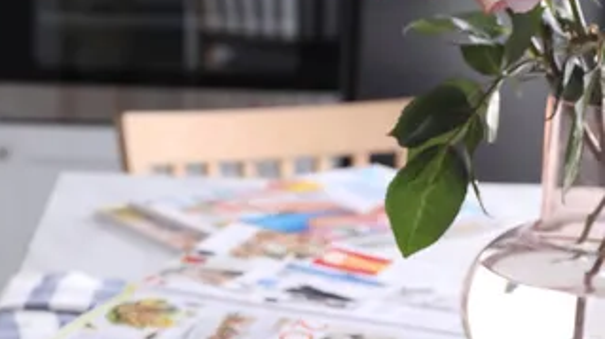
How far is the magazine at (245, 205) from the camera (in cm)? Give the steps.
Edge pixels: (96, 216), (394, 172)
Actual span ~ 28.9 cm
Span in the image = sqrt((394 - 96)**2 + (216 - 172)**2) = 301 px
Focal length ~ 2290 px
Depth = focal length * actual span / span in the image = 2290 * 28.9 / 301 = 219.9 cm
